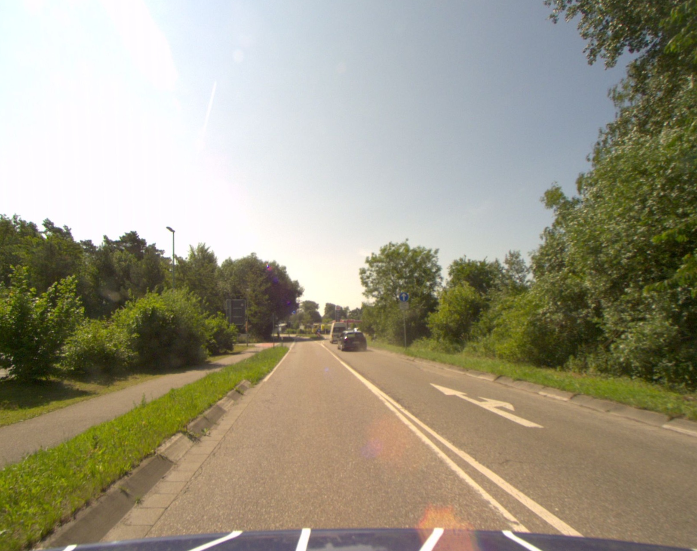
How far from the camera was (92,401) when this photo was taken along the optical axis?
926cm

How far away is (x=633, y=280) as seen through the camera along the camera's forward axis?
42.3ft

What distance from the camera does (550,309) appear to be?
14.5 m

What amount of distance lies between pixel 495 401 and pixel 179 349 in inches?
571

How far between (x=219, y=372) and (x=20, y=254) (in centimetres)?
4917

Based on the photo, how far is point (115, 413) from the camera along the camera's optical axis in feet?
26.3

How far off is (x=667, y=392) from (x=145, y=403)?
1265 cm

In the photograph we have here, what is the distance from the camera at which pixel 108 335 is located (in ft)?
51.0

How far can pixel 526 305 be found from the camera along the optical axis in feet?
50.7

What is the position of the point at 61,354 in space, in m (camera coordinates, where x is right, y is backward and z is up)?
(-9.24, -11.37, -2.48)

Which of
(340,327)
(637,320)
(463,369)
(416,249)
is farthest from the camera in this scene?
(340,327)

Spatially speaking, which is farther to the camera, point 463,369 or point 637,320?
point 463,369

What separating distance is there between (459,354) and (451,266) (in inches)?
887

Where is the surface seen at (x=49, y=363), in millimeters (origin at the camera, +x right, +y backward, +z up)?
(-8956, -10502, -2579)

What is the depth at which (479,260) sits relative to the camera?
41046 millimetres

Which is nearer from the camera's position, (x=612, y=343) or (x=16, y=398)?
(x=16, y=398)

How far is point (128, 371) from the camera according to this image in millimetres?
15933

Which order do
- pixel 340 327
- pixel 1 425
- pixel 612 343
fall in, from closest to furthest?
pixel 1 425 < pixel 612 343 < pixel 340 327

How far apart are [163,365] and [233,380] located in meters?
8.73

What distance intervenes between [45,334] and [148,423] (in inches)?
307

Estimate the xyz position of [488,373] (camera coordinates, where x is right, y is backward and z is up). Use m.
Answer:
(4.26, -12.40, -3.08)

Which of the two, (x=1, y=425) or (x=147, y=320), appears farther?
(x=147, y=320)

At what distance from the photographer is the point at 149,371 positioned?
16.9 m
